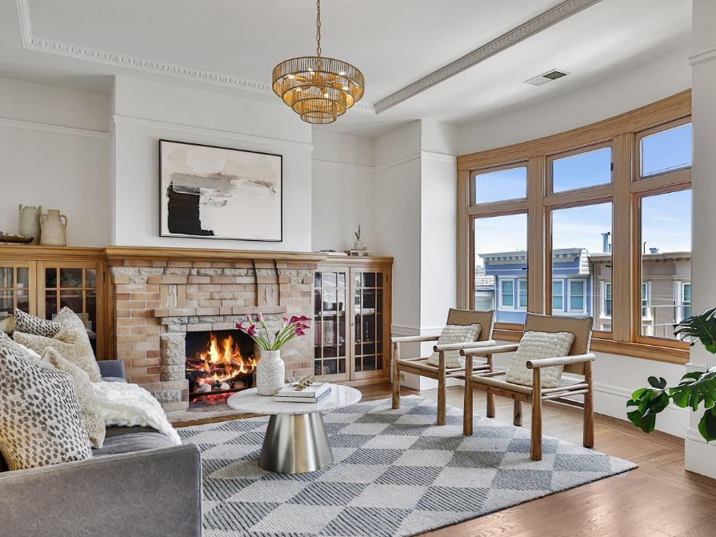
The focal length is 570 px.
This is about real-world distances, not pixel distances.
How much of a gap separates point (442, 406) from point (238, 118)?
311 cm

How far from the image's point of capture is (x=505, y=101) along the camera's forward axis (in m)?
5.17

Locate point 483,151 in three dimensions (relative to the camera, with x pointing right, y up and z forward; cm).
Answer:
(129, 119, 577)

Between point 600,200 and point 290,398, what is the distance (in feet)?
10.4

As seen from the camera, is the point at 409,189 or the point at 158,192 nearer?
the point at 158,192

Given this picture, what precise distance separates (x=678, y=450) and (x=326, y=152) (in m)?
4.39

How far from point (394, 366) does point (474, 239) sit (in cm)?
186

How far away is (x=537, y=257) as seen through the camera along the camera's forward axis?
5.30 meters

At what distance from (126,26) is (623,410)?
15.2 ft

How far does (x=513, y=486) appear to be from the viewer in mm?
3019

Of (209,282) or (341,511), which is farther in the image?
(209,282)

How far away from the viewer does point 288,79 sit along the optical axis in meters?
3.29

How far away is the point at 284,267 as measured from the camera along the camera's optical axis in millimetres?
5408

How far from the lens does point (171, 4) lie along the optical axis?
11.9 feet

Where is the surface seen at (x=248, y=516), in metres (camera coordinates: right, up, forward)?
(-0.51, -1.16, 2.72)

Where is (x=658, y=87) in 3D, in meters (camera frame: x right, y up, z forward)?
(2.26, 1.35, 4.16)

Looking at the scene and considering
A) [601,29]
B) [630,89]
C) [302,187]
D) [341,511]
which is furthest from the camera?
[302,187]

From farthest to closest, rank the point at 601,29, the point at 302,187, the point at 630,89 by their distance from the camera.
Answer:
the point at 302,187 → the point at 630,89 → the point at 601,29

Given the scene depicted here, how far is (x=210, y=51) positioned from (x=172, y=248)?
159cm

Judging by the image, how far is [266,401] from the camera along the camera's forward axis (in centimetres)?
327

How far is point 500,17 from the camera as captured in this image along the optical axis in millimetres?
3691

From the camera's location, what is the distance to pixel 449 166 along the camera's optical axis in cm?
599

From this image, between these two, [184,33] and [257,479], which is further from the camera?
[184,33]
